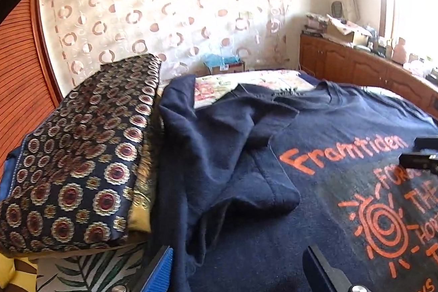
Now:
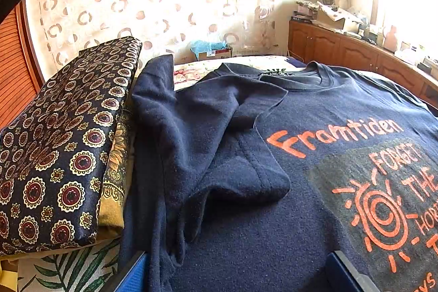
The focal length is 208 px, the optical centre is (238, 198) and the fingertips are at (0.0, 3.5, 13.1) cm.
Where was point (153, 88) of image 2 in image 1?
[178, 102]
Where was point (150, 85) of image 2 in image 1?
[175, 99]
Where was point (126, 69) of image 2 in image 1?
[149, 88]
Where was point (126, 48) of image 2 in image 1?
[147, 66]
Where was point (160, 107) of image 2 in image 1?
[184, 121]
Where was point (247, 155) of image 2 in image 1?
[262, 172]
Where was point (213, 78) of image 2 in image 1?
[231, 98]
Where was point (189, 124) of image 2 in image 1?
[210, 141]
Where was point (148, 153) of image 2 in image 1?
[171, 166]
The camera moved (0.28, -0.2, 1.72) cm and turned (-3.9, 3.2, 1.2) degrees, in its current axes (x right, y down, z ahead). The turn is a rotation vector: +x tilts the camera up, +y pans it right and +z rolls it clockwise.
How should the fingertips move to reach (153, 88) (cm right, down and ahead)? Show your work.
In image 1: (178, 102)
Lens distortion: too large to triangulate
Depth ≈ 15.5 cm
Right of the camera ≈ -7.6 cm
Down from the camera ≈ -9.8 cm
From the fingertips = (right, down, depth) - fingertips = (-7.6, -9.8, 15.5) - (0.0, 3.5, 13.1) = (-7.6, -13.3, 2.4) cm
Would the fingertips close on that exact spot? no
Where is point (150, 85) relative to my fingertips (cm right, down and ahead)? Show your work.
In image 1: (175, 99)
Lens distortion: too large to triangulate
Depth ≈ 15.5 cm
Right of the camera ≈ -8.0 cm
Down from the camera ≈ -10.2 cm
From the fingertips = (right, down, depth) - fingertips = (-8.0, -10.2, 15.5) - (0.0, 3.5, 13.1) = (-8.0, -13.7, 2.4) cm
Would the fingertips close on that exact spot? no
